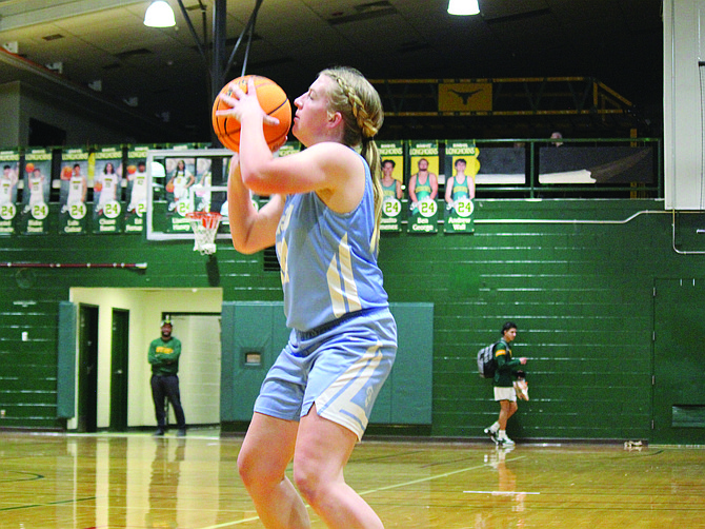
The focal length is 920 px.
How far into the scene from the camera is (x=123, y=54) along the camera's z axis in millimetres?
16266

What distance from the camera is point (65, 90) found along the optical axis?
55.1ft

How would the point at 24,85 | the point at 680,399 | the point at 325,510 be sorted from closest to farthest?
1. the point at 325,510
2. the point at 680,399
3. the point at 24,85

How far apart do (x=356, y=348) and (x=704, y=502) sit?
197 inches

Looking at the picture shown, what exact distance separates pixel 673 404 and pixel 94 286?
931 centimetres

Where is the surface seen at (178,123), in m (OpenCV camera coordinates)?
(-4.04, -3.26, 21.44)

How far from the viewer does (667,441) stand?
13.7 metres

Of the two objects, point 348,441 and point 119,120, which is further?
point 119,120

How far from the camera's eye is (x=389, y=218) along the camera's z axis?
47.6 feet

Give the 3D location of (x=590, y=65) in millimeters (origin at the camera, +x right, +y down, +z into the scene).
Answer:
(4957, -4125, 19234)

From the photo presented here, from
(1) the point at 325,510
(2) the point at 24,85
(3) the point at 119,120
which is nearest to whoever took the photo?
(1) the point at 325,510

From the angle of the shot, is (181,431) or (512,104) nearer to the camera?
(181,431)

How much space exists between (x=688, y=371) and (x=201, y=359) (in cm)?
914

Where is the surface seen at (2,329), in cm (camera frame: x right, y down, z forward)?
(-583, 108, 1541)

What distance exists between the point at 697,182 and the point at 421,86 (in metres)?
8.01

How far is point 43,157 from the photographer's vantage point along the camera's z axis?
15.5m

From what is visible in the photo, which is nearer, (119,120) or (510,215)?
(510,215)

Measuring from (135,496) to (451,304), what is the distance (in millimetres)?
8218

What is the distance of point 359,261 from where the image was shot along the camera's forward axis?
2865 millimetres

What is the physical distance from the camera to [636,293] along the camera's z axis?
546 inches

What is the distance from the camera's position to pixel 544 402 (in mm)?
13891

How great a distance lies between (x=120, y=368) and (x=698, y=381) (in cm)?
981

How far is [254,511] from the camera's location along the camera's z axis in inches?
233
